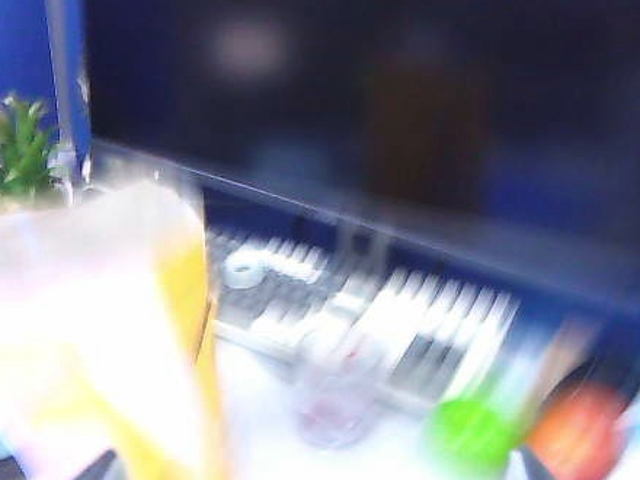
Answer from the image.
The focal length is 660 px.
Prompt: What's the camera depth reading for pixel column 623, row 29?
A: 2 inches
B: 18 inches
C: 9 inches
D: 4 inches
Response: B: 18 inches

Prompt: Looking at this photo, what's the depth of pixel column 402, row 54?
A: 14 inches
B: 22 inches
Response: B: 22 inches

Prompt: Nearer to camera: pixel column 111, row 67, or pixel column 568, row 72?
A: pixel column 568, row 72
B: pixel column 111, row 67
Response: A: pixel column 568, row 72

Prompt: Work out how far pixel column 218, row 458 is from pixel column 402, row 54.
A: 3 inches
B: 7 inches
C: 14 inches
Response: C: 14 inches

Prompt: Distance from camera to pixel column 576, row 37: does it exceed 10 inches?
A: No
B: Yes
Response: B: Yes

Prompt: Not the pixel distance, the real one: how far is pixel column 568, row 72 from pixel column 576, row 37? Roughly is fine.
Response: 1 inch

Prompt: What's the depth to pixel column 218, row 458?
A: 5 inches
B: 16 inches
C: 7 inches
D: 11 inches
Response: B: 16 inches

Prompt: How far back from the lens is pixel column 425, row 444?
A: 25 inches
B: 9 inches
C: 15 inches
Response: A: 25 inches

